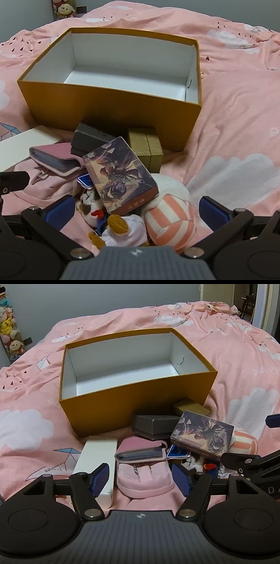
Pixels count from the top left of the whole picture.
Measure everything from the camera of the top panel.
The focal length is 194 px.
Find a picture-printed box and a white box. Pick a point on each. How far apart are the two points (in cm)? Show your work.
Picture-printed box: at (120, 176), depth ~ 21.5 cm
White box: at (17, 145), depth ~ 27.3 cm
Difference in the image plane ~ 18.2 cm
Depth difference = 27.3 - 21.5 = 5.8 cm
Distance = sqrt(difference in the image plane**2 + depth difference**2) = sqrt(18.2**2 + 5.8**2) = 19.1 cm
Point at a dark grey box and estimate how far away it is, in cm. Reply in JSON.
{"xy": [92, 137], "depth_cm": 26.0}
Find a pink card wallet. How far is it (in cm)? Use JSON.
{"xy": [56, 158], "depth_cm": 24.4}
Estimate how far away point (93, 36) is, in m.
0.392
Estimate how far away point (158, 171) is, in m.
0.276
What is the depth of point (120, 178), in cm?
21.4
